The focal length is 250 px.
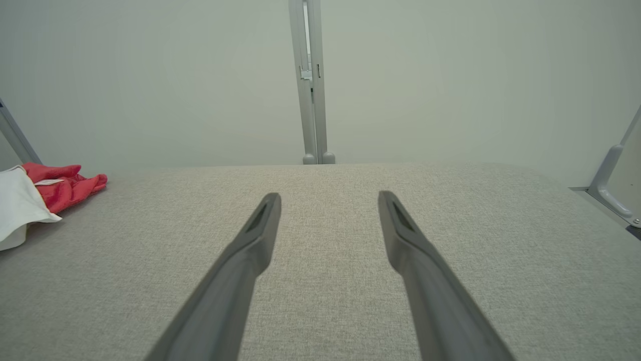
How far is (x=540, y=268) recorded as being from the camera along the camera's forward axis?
23.3cm

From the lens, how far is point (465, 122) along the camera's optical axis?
0.673 meters

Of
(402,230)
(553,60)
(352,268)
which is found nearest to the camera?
(402,230)

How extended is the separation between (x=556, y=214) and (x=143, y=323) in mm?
466

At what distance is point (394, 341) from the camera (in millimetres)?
186

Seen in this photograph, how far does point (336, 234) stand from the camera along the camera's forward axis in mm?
279

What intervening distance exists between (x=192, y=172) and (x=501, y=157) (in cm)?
82.1

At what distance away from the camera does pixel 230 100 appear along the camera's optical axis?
671 millimetres

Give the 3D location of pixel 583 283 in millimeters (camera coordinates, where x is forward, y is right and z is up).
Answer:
(217, 246, -95)

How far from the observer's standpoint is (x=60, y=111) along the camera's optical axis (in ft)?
2.304

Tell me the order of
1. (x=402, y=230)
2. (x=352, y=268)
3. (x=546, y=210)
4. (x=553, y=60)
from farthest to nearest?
(x=553, y=60), (x=546, y=210), (x=352, y=268), (x=402, y=230)

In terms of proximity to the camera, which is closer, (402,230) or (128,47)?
(402,230)

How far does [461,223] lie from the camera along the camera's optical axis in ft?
0.947

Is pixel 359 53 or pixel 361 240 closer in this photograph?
pixel 361 240

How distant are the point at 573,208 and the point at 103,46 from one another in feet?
3.347

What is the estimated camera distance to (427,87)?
0.633m

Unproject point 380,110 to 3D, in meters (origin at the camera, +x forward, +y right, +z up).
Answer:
(0.669, 0.164, 0.190)

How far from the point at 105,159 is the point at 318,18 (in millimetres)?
787

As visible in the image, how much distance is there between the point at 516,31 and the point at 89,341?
0.897 m

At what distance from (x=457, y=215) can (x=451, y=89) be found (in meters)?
0.465

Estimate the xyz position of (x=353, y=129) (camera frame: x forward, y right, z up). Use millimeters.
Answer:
(700, 96, 145)

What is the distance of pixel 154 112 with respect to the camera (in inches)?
27.40

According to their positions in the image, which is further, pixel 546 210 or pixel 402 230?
pixel 546 210
